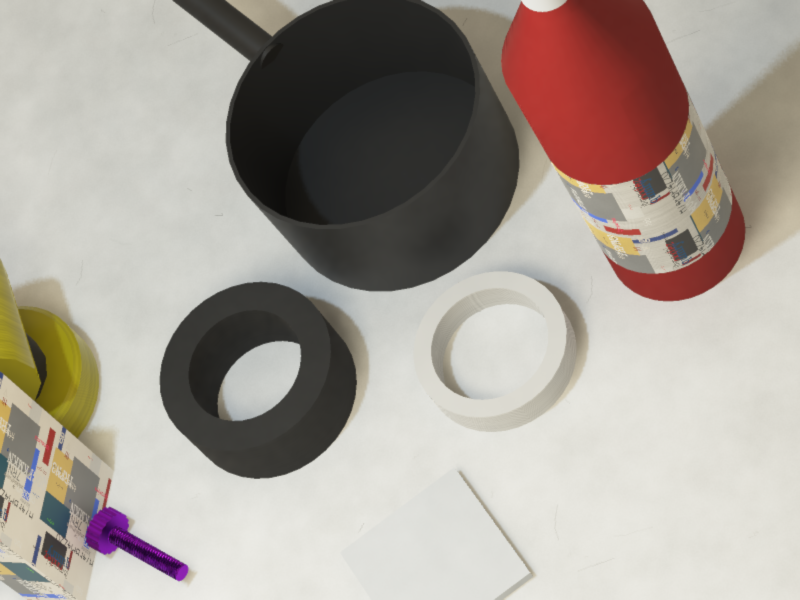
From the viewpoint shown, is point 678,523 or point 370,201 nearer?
point 678,523

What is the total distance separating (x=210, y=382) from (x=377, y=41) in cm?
25.1

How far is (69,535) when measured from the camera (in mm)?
1568

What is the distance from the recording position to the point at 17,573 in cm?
154.6

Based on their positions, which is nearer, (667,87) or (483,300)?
(667,87)

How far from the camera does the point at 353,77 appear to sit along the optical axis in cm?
167.7

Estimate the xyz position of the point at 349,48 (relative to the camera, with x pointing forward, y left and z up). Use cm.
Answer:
(165.1, 3.3, 16.6)

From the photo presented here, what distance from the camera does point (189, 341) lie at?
159.0 cm

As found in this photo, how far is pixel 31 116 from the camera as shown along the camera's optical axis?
5.821ft

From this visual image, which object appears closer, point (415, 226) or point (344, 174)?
point (415, 226)

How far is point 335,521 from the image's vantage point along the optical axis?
1.555 m

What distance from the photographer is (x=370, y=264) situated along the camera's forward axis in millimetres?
1577

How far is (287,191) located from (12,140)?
227mm

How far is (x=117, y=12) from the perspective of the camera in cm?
179.0

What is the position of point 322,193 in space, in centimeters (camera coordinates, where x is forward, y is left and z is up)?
(165.9, 5.1, 7.1)

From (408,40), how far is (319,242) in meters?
0.167

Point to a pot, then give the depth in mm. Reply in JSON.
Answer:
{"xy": [368, 138], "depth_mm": 1666}

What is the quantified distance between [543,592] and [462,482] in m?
0.088
